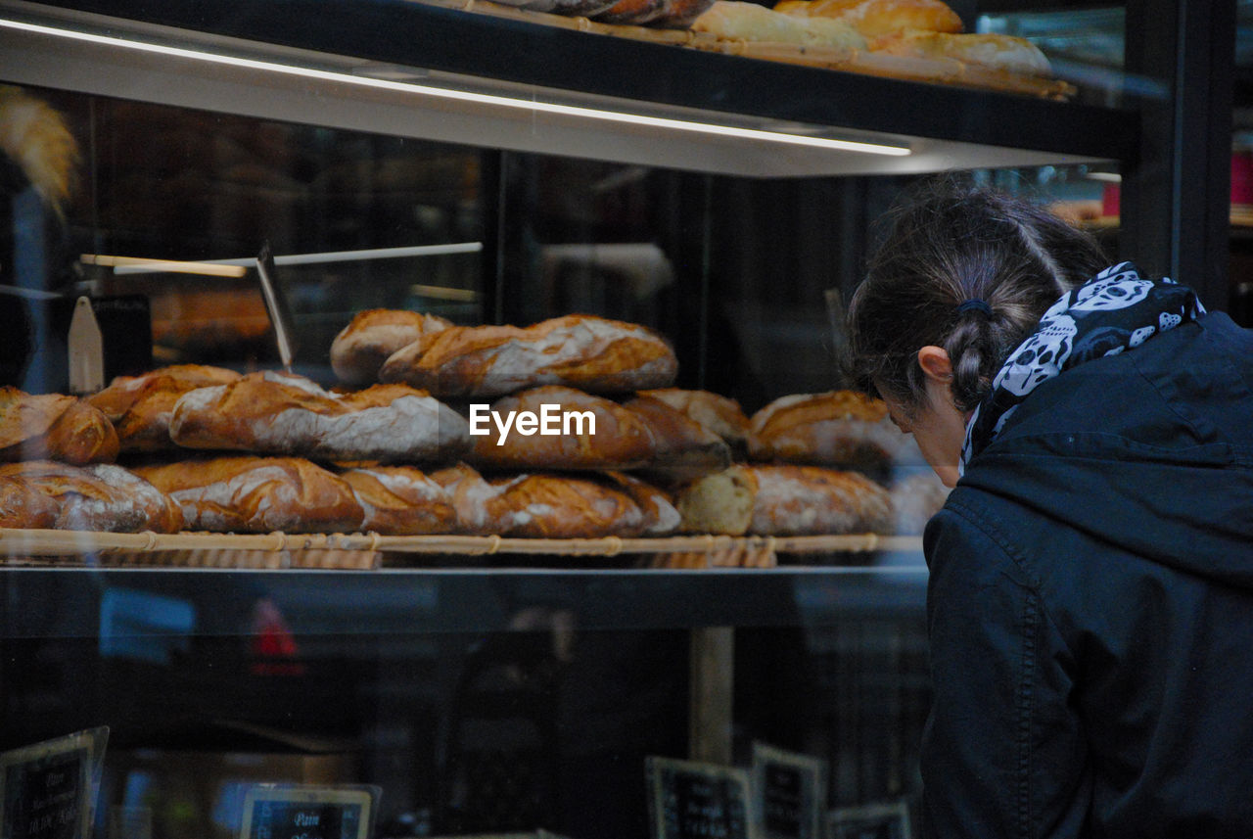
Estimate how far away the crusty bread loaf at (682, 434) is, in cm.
352.4
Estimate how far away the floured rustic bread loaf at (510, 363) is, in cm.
345.9
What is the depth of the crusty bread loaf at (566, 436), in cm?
345.1
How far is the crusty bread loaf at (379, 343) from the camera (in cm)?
338.9
